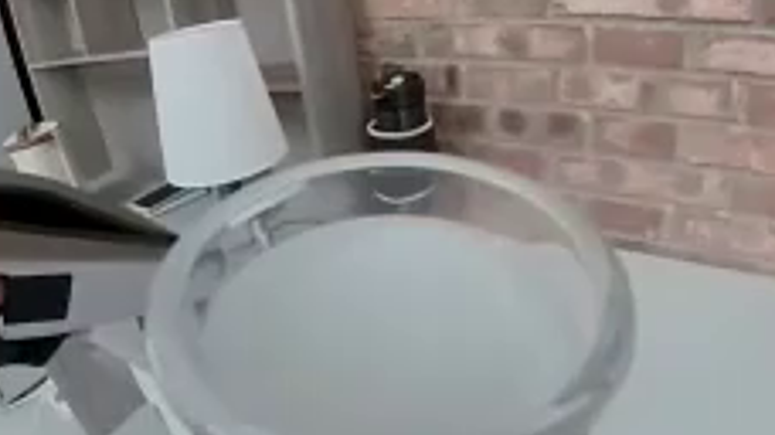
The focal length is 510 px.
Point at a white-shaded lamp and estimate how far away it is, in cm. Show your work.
Location: (222, 130)
Opposite edges: (157, 116), (267, 94)
Apparent size = √((267 - 157)² + (116 - 94)²) = 112 px
True size ≈ 13.0 cm
Depth = focal length · true size / apparent size = 510 · 13.0 / 112 = 59.2 cm
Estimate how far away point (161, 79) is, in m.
0.546
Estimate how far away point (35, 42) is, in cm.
102.8
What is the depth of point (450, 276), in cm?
7.0
